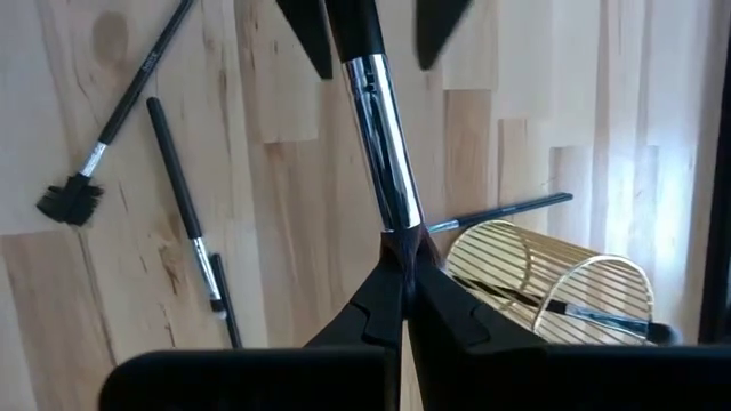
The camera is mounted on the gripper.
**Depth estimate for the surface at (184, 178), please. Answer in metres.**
0.220m

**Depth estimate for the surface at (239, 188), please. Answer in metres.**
0.230m

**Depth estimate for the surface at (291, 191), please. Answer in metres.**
0.239m

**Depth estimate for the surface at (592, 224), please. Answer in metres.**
0.312m

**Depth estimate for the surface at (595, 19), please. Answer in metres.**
0.283m

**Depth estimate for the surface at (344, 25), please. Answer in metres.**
0.090m

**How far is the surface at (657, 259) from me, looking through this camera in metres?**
0.339m

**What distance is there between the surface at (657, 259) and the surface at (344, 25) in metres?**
0.380m

